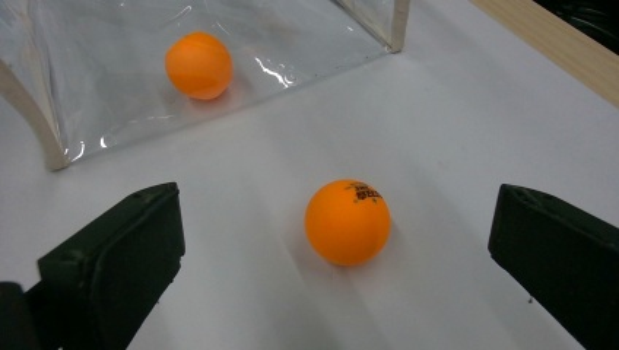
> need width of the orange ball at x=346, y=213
1.5 inches.
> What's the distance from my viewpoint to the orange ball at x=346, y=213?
5.2 inches.
